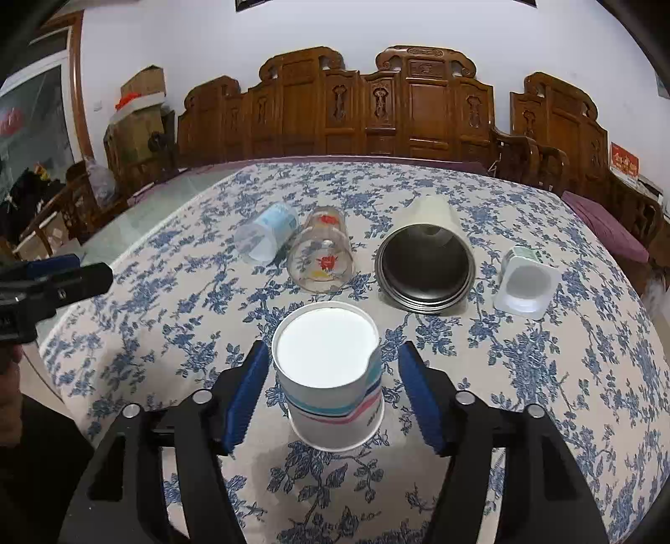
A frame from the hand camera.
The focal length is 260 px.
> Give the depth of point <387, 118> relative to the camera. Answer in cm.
110.2
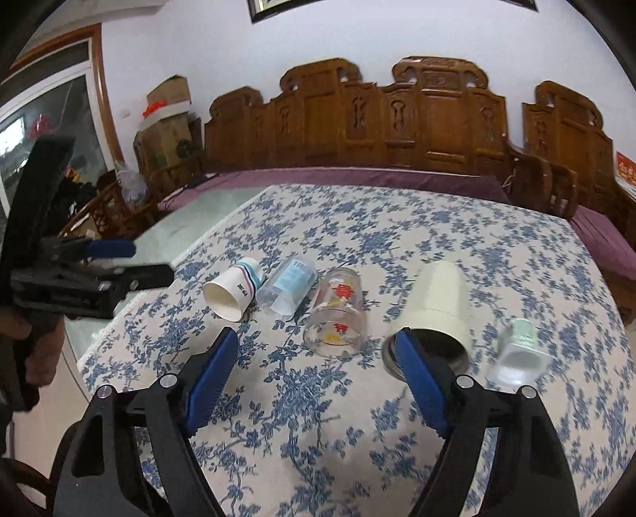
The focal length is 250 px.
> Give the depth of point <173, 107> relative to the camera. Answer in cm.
139.0
